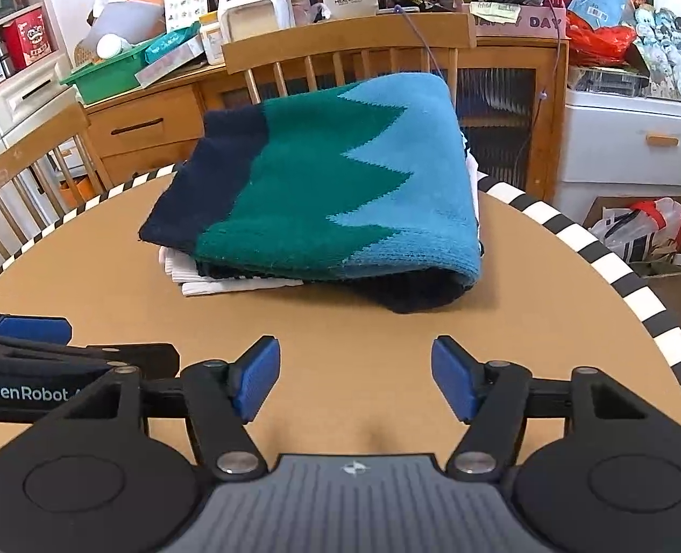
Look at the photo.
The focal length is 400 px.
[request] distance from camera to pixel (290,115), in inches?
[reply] approximately 14.8 inches
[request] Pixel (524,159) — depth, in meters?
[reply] approximately 0.789 meters
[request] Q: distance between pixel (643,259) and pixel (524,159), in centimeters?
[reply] approximately 38.6 centimeters
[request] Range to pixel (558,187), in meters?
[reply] approximately 0.804 meters
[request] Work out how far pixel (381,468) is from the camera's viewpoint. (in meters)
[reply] approximately 0.057 meters
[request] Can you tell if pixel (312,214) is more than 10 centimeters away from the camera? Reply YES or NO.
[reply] YES
